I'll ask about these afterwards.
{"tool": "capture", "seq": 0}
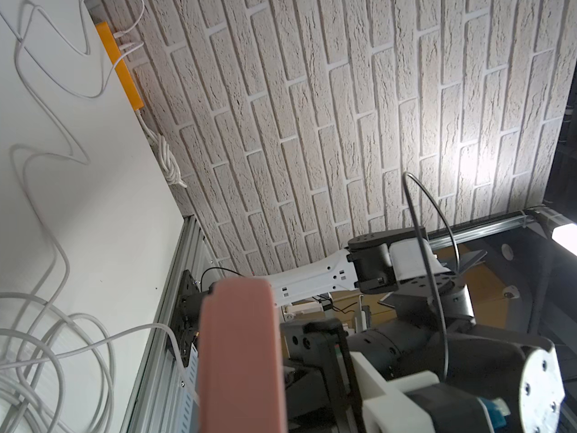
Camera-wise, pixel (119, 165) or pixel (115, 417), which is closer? pixel (115, 417)
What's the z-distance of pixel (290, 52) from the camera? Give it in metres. 0.652 meters
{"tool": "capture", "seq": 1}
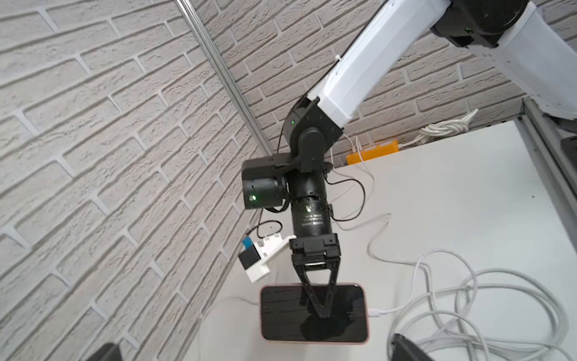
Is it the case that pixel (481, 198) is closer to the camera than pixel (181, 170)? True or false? true
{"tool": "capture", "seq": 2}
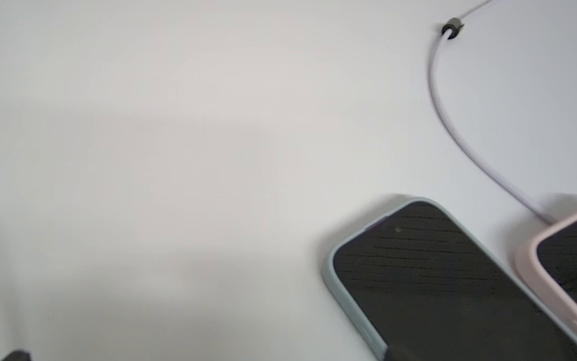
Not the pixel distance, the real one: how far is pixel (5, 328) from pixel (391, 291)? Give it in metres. 0.172 meters
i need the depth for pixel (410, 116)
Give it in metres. 0.264 meters
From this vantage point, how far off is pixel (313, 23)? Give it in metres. 0.311 meters
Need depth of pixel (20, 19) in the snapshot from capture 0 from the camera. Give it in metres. 0.328 meters
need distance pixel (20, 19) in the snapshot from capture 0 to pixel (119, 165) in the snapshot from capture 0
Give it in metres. 0.200 meters
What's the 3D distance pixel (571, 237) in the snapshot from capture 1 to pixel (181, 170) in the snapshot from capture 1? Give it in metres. 0.751 meters
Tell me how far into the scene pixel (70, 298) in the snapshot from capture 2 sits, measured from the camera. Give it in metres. 0.153 meters
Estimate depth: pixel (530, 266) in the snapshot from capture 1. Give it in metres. 0.452 meters
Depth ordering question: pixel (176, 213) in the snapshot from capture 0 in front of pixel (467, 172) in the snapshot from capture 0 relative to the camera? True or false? true
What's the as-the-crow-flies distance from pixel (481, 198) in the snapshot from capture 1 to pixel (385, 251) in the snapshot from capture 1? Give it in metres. 0.205 meters
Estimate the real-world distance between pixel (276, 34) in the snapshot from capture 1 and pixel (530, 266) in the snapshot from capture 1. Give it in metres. 0.751 meters
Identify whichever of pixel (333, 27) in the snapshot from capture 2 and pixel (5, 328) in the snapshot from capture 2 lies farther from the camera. pixel (333, 27) in the snapshot from capture 2
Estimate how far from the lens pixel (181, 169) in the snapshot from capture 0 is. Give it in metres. 0.706 meters
